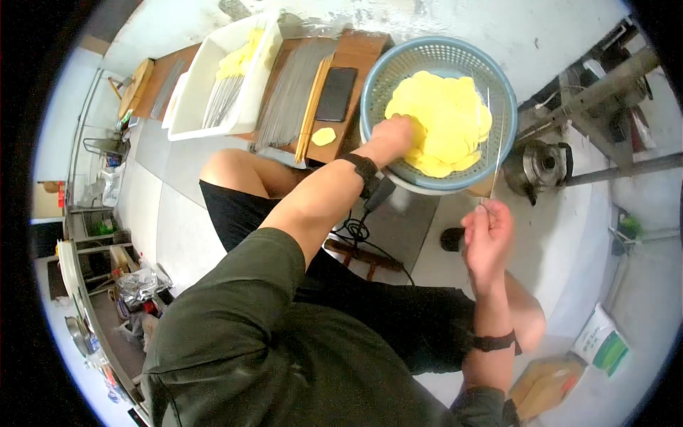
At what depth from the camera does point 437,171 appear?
1.533ft

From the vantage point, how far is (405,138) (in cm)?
39.8

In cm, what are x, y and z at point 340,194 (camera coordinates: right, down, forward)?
(-3.5, -2.9, 30.4)

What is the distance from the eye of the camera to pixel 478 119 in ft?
1.39

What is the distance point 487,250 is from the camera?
0.27 metres

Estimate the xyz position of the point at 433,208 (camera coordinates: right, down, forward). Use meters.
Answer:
(0.244, -0.023, 0.760)

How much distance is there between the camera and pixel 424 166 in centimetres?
47.8

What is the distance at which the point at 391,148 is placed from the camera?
37.4cm

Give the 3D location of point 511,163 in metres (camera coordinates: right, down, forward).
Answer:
(0.513, -0.180, 0.628)

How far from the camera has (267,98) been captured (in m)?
0.50

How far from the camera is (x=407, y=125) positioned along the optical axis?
41.4 centimetres

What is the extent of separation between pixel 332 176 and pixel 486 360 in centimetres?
38.0

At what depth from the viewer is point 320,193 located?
28.2 centimetres

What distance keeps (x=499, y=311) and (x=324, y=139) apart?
493mm
